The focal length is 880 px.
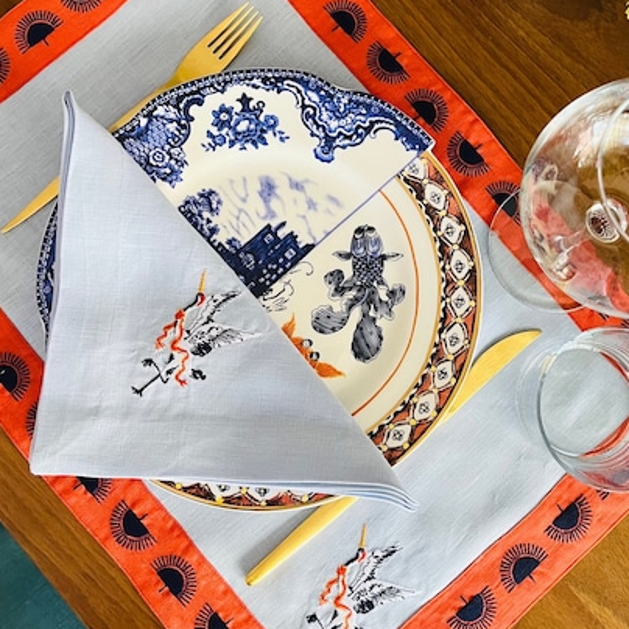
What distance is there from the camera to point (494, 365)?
22.4 inches

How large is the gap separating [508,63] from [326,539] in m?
0.35

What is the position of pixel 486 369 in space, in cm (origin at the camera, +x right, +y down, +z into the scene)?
(11, 4, 57)

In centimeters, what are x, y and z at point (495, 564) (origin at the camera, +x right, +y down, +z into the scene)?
(12, 16, 57)

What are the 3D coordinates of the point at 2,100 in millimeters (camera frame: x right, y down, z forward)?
(-208, -142, 609)

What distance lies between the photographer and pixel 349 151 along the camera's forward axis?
564 mm

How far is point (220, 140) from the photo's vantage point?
565mm

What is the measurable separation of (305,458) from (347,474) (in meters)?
0.03

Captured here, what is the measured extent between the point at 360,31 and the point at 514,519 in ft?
1.14

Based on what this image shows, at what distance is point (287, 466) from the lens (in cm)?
49

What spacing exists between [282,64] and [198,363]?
0.75 feet

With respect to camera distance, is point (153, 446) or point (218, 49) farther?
point (218, 49)

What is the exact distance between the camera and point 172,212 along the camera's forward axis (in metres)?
0.53

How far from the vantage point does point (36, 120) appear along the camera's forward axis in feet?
1.99

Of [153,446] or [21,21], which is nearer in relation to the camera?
[153,446]

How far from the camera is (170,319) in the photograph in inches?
20.6

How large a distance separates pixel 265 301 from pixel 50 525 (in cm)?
20

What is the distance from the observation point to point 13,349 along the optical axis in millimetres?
586

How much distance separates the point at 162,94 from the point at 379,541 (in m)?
0.31

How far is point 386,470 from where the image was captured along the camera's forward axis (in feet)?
1.61
